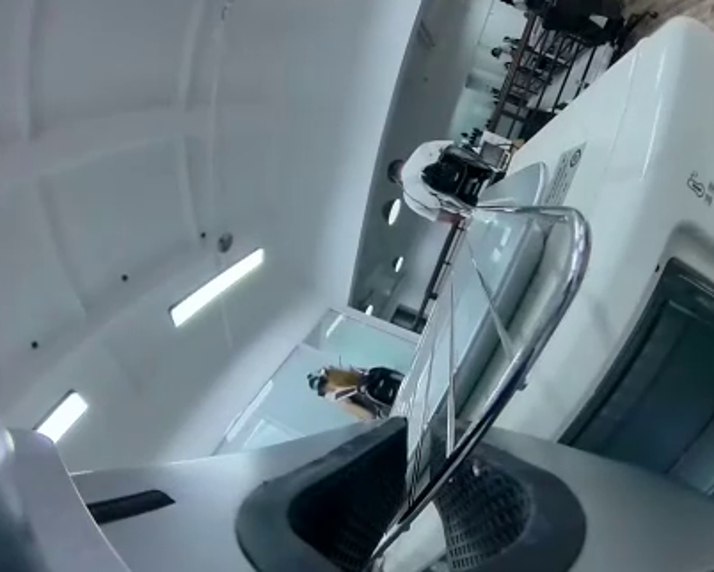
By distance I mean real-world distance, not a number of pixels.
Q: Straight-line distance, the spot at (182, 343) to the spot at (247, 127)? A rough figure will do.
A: Approx. 2.7 m
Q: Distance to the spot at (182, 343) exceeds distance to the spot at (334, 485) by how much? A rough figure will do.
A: Approx. 3.0 m
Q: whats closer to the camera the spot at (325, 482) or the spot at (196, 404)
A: The spot at (325, 482)
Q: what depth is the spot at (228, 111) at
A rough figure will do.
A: Approx. 2.7 m
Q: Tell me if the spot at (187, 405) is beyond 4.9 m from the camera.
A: No
